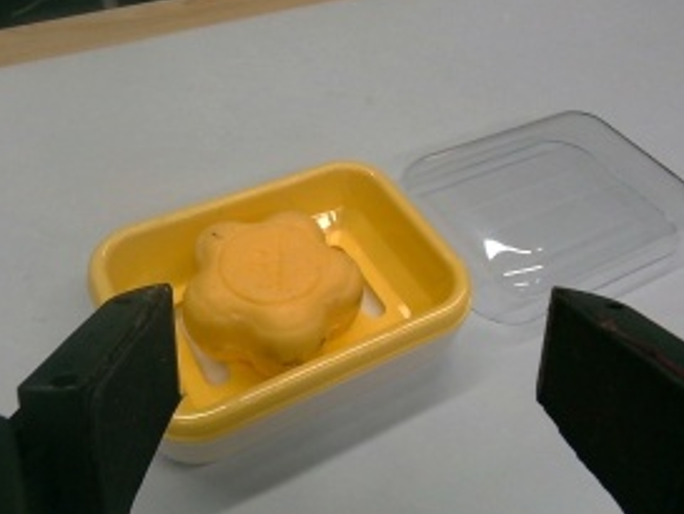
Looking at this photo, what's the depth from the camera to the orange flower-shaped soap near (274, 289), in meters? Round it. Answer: Approximately 0.18 meters.
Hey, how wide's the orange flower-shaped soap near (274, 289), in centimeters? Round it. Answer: Something like 6 centimeters.
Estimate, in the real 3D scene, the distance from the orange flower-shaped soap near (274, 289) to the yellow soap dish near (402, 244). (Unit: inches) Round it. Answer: The distance is about 3 inches.
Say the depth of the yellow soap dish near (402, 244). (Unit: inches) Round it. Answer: Roughly 9 inches from the viewpoint.
